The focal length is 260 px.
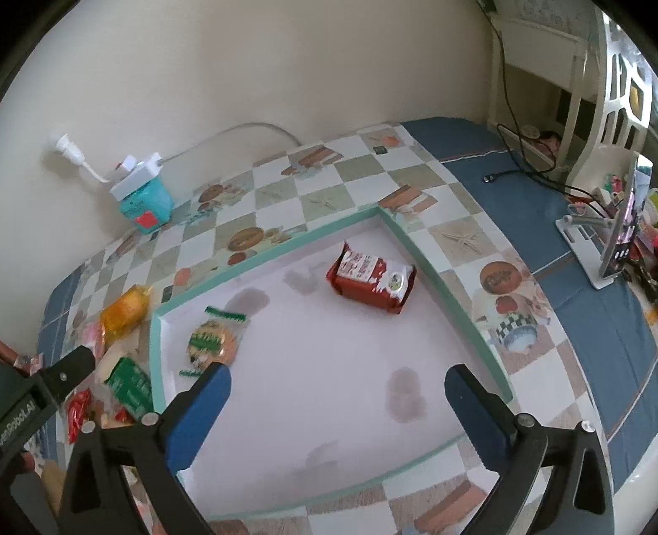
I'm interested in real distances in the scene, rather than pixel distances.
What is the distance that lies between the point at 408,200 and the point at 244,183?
0.272 metres

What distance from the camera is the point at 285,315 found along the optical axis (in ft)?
0.803

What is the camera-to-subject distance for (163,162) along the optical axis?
34.7 cm

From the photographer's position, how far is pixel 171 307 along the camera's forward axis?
0.831 feet

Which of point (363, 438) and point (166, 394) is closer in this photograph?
point (363, 438)

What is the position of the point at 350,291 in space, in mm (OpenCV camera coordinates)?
(20, 22, 230)

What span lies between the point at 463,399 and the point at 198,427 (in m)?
0.098

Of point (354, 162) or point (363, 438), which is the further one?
point (354, 162)

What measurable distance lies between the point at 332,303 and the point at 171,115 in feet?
1.360

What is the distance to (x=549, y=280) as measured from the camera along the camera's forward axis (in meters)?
0.207

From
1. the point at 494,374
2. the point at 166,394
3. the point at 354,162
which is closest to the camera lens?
the point at 494,374

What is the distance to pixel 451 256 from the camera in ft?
0.822

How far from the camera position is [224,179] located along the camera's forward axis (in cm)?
43.5

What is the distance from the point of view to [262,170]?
16.53 inches

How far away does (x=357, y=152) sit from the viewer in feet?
1.301

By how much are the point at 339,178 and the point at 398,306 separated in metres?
0.226

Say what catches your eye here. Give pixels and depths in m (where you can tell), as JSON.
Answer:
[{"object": "green round biscuit pack", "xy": [211, 340], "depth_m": 0.217}, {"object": "stand", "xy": [615, 241]}, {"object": "red biscuit pack", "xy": [371, 276], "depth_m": 0.222}]

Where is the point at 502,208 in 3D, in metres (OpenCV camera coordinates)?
(0.225, -0.083, 0.277)
